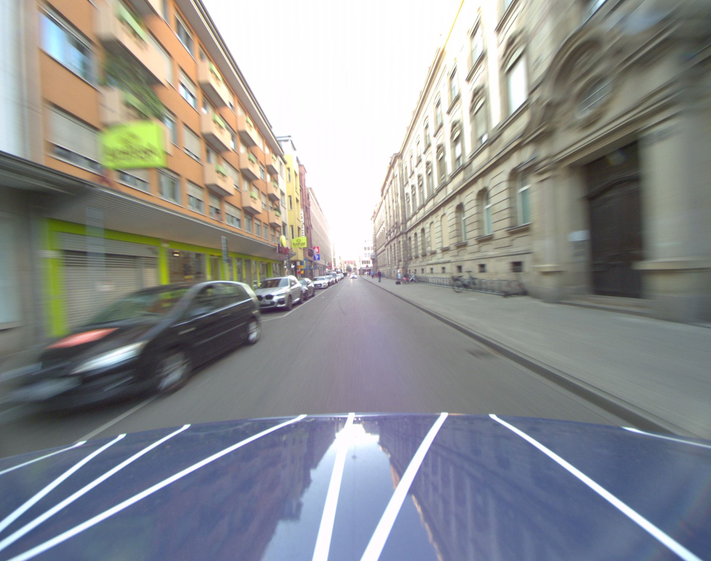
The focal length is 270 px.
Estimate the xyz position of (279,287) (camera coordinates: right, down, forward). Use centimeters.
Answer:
(-431, 41, 1537)

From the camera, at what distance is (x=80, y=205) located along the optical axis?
6.83 m

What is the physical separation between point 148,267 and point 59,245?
3.32 m

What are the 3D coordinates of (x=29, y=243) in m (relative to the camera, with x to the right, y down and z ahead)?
(-8.02, -0.92, 6.63)

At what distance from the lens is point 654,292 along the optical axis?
5.93 meters

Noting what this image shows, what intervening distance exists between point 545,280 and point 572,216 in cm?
212

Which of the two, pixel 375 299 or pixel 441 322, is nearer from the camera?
pixel 441 322

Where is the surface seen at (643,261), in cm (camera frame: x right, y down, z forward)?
(723, -48, 700)

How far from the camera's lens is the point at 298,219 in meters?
35.0

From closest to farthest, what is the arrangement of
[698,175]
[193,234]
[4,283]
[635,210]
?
[698,175] → [4,283] → [635,210] → [193,234]

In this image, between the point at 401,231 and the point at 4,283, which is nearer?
the point at 4,283

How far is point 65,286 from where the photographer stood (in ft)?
24.7

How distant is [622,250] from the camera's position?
7537 millimetres

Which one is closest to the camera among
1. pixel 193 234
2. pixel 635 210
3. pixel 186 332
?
pixel 186 332

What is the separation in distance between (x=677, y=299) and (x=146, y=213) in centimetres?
1364

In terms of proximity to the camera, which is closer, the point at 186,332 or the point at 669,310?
the point at 186,332

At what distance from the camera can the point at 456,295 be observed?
48.3ft

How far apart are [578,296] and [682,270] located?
11.0ft

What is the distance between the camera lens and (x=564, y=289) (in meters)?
8.81

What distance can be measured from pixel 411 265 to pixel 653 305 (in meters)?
29.6

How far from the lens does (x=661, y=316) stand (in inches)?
229

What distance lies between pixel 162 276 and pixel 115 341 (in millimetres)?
9070

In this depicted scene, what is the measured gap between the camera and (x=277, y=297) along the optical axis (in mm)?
12048
